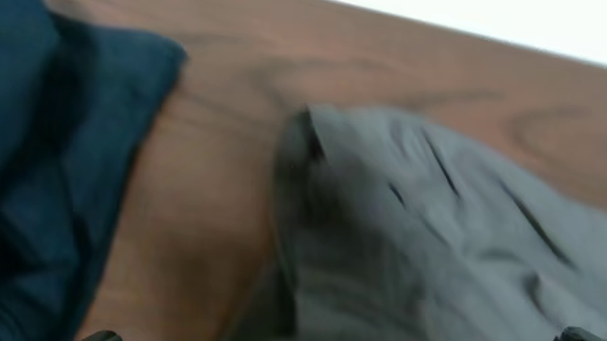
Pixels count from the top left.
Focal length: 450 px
depth at pixel (x=471, y=245):
0.278 meters
distance to pixel (x=253, y=57) minus distance to pixel (x=443, y=227):
0.050 meters
closer to camera (pixel (x=109, y=136) vs pixel (x=320, y=117)):
pixel (x=109, y=136)
sensor-to-pixel (x=169, y=98) distance:
0.299 meters
camera range to pixel (x=114, y=35):
0.292 meters
